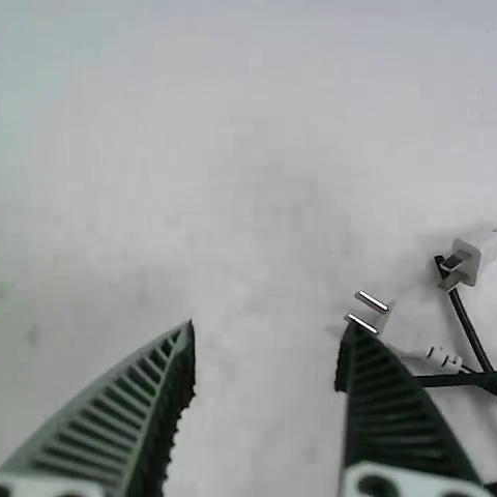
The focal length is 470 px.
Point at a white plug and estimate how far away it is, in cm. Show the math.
Pixel: (474, 251)
Endpoints: (460, 238), (488, 264)
Size in the image = √((488 − 460)² + (264 − 238)²) = 38 px
Actual size ≈ 1.9 cm
Distance = focal length × actual size / size in the image = 470 × 1.9 / 38 = 23.5 cm
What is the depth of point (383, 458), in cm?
8.2
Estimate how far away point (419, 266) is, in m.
0.235
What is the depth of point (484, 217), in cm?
24.7
